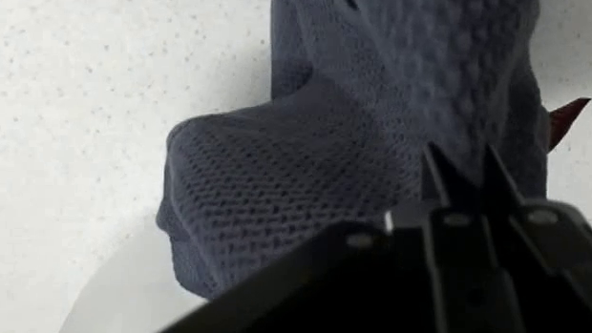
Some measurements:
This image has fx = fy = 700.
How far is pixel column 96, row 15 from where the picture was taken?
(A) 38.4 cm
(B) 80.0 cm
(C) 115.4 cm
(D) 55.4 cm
A
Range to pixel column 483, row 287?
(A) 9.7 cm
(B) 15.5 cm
A
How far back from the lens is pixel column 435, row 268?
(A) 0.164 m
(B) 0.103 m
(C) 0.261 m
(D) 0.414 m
B
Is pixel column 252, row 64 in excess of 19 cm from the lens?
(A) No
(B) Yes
B
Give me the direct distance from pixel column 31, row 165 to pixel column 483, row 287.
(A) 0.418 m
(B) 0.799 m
A
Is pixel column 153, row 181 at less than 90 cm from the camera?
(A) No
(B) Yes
B
